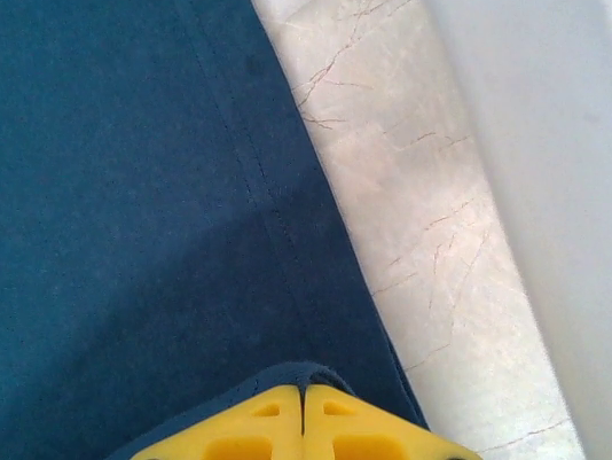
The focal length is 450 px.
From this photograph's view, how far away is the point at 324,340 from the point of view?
151 mm

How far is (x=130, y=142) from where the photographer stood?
0.16 metres

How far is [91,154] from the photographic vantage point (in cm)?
16.6

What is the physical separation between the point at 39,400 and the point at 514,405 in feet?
0.58

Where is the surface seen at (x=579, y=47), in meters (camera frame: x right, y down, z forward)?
(0.080, -0.053, 0.134)

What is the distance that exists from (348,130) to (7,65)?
0.13 meters

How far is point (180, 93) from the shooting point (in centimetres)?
15.8

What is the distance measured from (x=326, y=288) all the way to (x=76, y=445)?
12.1cm

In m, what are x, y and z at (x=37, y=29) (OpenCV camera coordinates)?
(-0.101, -0.075, 0.167)

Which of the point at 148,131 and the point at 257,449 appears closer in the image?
the point at 257,449

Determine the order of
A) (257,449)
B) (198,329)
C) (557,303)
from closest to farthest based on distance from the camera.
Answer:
1. (257,449)
2. (557,303)
3. (198,329)

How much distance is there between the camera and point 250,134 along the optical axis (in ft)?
0.50

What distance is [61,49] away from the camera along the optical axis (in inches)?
6.52

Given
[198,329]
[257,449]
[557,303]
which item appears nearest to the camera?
[257,449]

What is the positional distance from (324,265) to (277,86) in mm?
62

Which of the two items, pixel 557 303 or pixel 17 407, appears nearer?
pixel 557 303

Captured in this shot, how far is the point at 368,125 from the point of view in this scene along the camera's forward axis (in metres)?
0.15

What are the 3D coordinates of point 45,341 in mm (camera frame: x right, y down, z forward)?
(-103, 44, 173)

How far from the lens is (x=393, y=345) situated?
149mm

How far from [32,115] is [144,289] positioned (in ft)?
0.26

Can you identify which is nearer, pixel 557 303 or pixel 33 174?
pixel 557 303

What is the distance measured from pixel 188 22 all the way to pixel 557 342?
160 millimetres

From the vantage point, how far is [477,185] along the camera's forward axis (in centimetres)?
14.1
